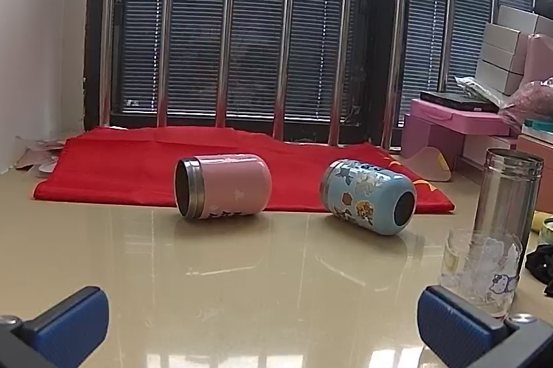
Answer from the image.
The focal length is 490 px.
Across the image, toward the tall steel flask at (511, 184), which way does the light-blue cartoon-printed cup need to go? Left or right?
Right
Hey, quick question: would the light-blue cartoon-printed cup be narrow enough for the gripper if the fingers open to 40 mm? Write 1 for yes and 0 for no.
0
